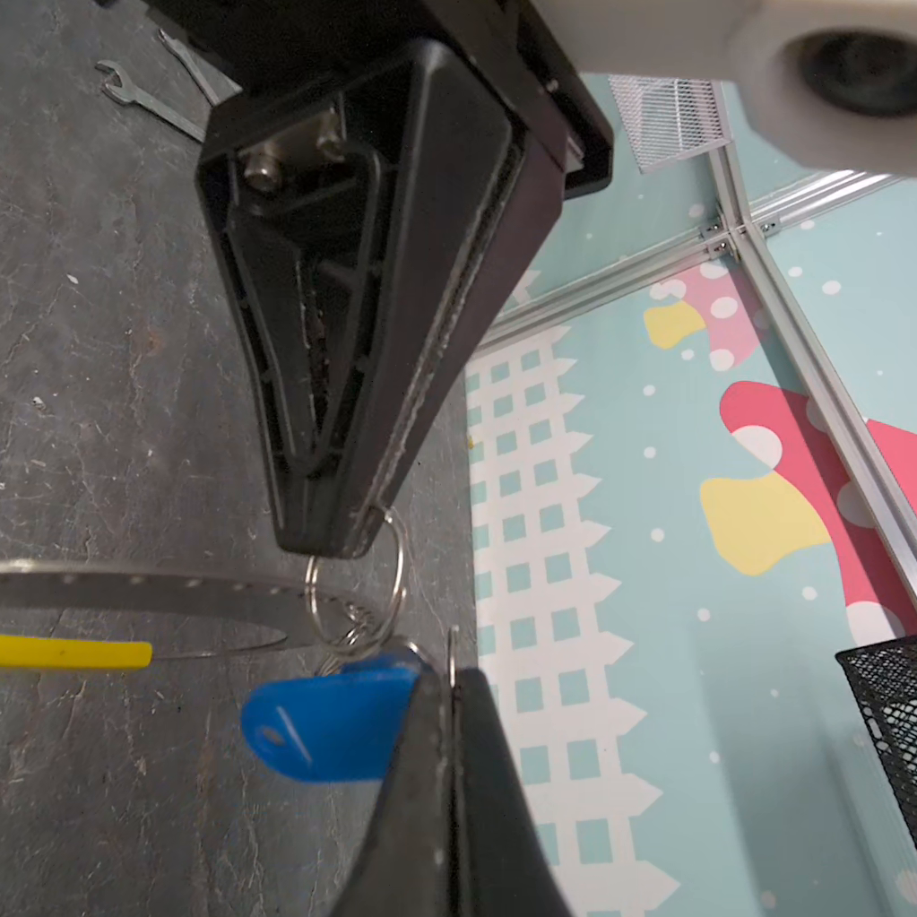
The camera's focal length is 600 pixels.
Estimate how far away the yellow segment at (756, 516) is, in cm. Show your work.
Physical size ≈ 9.6 cm
Endpoints: (713, 537), (802, 495)
Apparent size = √((802 − 713)² + (537 − 495)²) = 98 px
Depth = focal length × physical size ÷ apparent size = 600 × 9.6 ÷ 98 = 58.8 cm
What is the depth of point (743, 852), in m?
0.488
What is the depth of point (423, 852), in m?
0.062
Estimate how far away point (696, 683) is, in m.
0.569
